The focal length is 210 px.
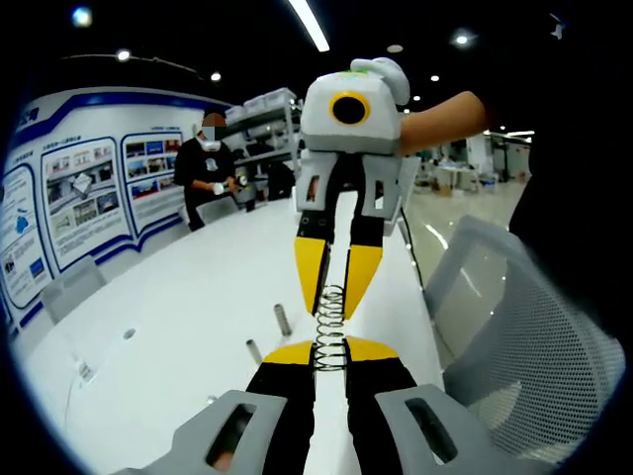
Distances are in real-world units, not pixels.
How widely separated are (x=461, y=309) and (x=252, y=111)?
2753 mm

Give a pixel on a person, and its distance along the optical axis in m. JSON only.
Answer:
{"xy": [209, 167], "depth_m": 1.336}

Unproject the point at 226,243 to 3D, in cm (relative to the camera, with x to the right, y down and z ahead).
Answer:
(-39.6, 0.5, 81.0)

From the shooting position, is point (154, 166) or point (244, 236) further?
point (154, 166)

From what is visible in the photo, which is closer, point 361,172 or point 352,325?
point 361,172

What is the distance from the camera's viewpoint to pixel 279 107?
2002 mm

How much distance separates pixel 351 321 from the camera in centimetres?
32.1

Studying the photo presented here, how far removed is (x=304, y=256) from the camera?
0.13m

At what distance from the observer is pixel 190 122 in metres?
2.11

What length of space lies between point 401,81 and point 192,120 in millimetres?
3174

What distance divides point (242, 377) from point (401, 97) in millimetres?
360

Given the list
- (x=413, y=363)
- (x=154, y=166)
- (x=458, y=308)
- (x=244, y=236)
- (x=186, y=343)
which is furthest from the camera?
(x=154, y=166)

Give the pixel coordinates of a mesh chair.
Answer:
(525, 326)

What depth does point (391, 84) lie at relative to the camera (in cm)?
11.9

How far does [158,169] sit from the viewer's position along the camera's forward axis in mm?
1761

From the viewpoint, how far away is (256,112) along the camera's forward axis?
2069mm

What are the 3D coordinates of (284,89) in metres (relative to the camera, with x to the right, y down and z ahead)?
(-0.438, -1.773, 1.927)

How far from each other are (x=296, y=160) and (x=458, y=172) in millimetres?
3946

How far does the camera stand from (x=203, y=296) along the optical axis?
1.444 ft

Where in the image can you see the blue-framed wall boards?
[69, 197]
